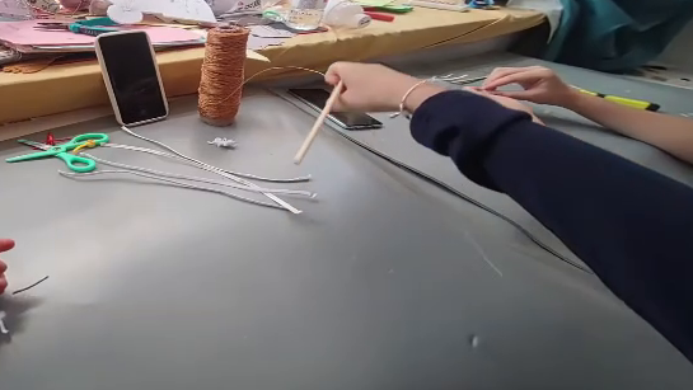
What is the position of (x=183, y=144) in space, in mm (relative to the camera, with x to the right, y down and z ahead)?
(-186, -77, 482)

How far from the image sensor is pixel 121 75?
0.448 meters

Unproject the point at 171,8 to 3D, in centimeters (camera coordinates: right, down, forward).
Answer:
(-27.1, -43.5, 61.7)

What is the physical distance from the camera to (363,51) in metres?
0.806

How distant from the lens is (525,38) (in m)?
1.366

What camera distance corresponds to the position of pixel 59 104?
17.22 inches

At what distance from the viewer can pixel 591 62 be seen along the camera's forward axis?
1.458 meters

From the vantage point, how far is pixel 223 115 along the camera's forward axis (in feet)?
1.754

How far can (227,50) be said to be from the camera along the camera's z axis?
1.490ft

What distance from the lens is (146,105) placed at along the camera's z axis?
19.78 inches

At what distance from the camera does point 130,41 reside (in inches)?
17.25
